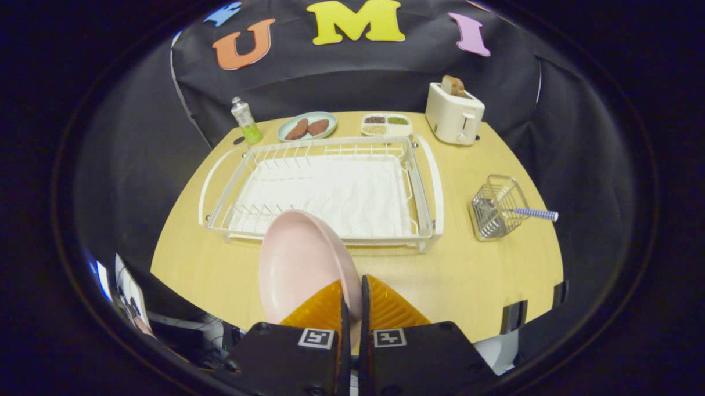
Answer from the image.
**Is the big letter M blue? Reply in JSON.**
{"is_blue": false, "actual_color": "yellow"}

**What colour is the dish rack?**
The dish rack is white.

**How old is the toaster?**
Can't tell from the photo.

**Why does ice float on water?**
Ice floats because it is less dense than liquid water.

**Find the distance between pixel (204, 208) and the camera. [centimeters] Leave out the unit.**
37.8

